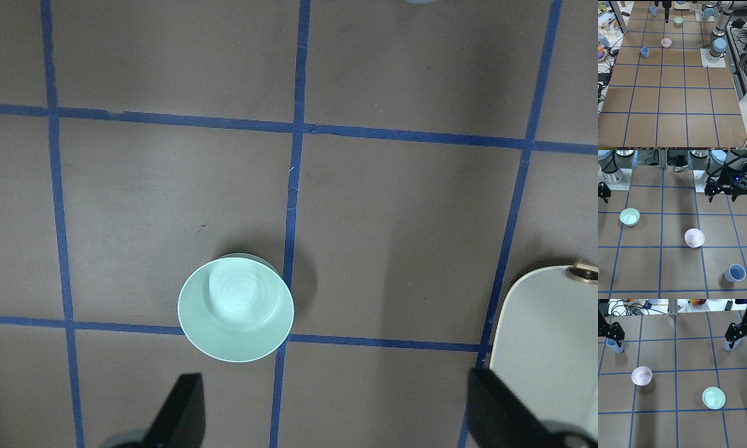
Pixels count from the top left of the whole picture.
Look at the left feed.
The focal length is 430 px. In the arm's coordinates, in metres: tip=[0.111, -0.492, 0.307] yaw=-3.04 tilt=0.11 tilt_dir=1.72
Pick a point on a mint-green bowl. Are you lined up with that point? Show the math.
Mint-green bowl: at (235, 307)
Spot straight below the gripper: (312, 217)
Offset right in the picture ≈ -0.088 m
Offset up in the picture ≈ -0.101 m
Picture right, in the arm's axes = (cos(yaw), sin(yaw)) = (cos(-3.04), sin(-3.04)) = (-0.995, -0.101)
Picture up, in the arm's axes = (-sin(yaw), cos(yaw)) = (0.101, -0.995)
Move = offset right × picture right + offset up × picture up = -0.088 × (-0.995, -0.101) + (-0.101) × (0.101, -0.995) = (0.077, 0.109) m
Target = tip + move = (0.111, -0.492) + (0.077, 0.109) = (0.188, -0.383) m
Length of the move = √(0.077² + 0.109²) = 0.133 m
Lined up (within 0.02 m)? 0.133 ≥ 0.02, so no
